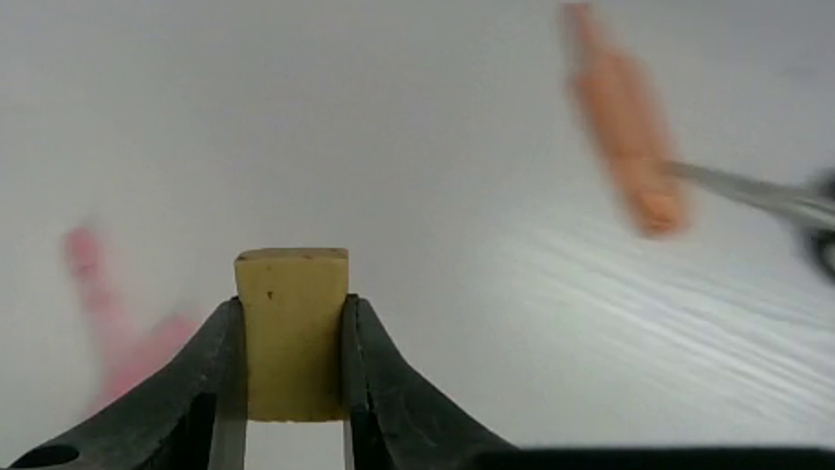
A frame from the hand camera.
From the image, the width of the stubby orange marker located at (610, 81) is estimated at 3 centimeters.
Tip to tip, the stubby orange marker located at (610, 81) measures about 12 centimeters.
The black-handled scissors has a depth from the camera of 31 centimeters.
